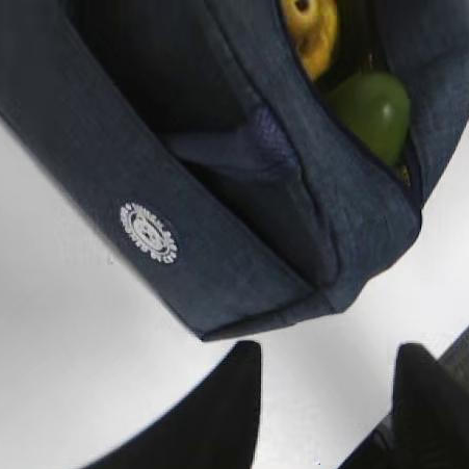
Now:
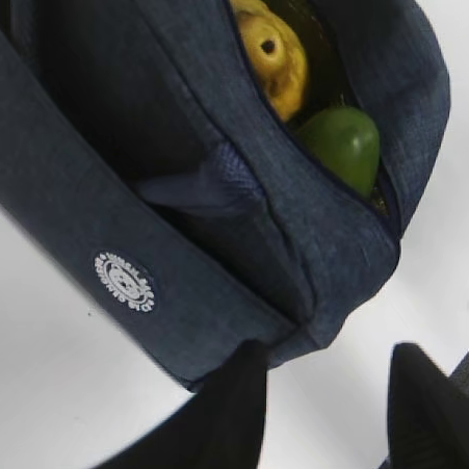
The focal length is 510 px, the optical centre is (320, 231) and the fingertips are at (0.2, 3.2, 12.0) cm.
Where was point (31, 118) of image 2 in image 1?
[63, 58]
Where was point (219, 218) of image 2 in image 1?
[251, 181]
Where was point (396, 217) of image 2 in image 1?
[418, 189]
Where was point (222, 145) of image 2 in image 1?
[260, 109]
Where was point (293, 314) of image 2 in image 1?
[312, 277]
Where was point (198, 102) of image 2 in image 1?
[238, 63]
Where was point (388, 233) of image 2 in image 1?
[412, 206]
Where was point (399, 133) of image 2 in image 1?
[429, 103]
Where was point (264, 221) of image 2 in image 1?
[297, 189]
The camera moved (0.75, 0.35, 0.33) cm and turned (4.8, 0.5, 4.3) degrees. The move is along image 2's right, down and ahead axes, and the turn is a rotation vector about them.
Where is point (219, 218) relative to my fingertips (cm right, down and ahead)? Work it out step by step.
In image 1: (251, 181)
Lens distortion: small
With the camera's turn undone = (251, 181) rotated by (-4.8, -0.5, -4.3) degrees = (245, 229)
Disparity in x = 245 − 219 = 26 px
Pixels from centre = 245 − 320 = -75 px
Depth = (focal length × move right − pixels from centre × move ahead) ÷ disparity = (510 × 0.75 − (-75) × 0.33) ÷ 26 = (382.5 − (-24.75)) ÷ 26 = 407.25 ÷ 26 = 15.7 cm
Right of the camera = (x − centre x) × depth ÷ focal length = (219 − 320) × 15.7 ÷ 510 = -3.1 cm
Down from the camera = (y − centre y) × depth ÷ focal length = (218 − 231) × 15.7 ÷ 510 = -0.4 cm
From the fingertips = (right, down, depth) − fingertips = (-3.1, -0.4, 15.7) − (0.2, 3.2, 12.0) = (-3.3, -3.6, 3.7) cm
Between the fingers? no
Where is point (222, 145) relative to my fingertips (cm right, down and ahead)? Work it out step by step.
In image 1: (260, 109)
Lens distortion: small
With the camera's turn undone = (260, 109) rotated by (-4.8, -0.5, -4.3) degrees = (249, 158)
Disparity in x = 249 − 222 = 27 px
Pixels from centre = 249 − 320 = -71 px
Depth = (focal length × move right − pixels from centre × move ahead) ÷ disparity = (510 × 0.75 − (-71) × 0.33) ÷ 27 = (382.5 − (-23.43)) ÷ 27 = 405.93 ÷ 27 = 15.0 cm
Right of the camera = (x − centre x) × depth ÷ focal length = (222 − 320) × 15.0 ÷ 510 = -2.9 cm
Down from the camera = (y − centre y) × depth ÷ focal length = (145 − 231) × 15.0 ÷ 510 = -2.5 cm
From the fingertips = (right, down, depth) − fingertips = (-2.9, -2.5, 15.0) − (0.2, 3.2, 12.0) = (-3.1, -5.7, 3.0) cm
Between the fingers? no
